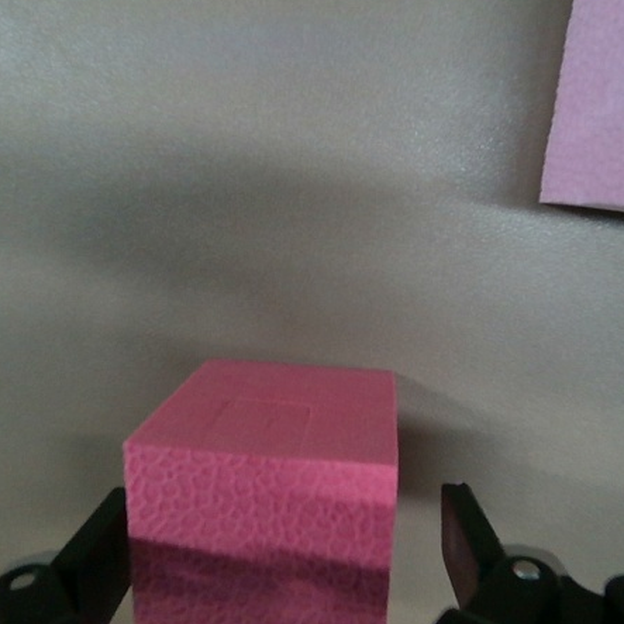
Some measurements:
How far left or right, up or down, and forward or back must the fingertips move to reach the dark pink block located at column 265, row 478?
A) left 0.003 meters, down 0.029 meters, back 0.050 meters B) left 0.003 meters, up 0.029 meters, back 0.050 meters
B)

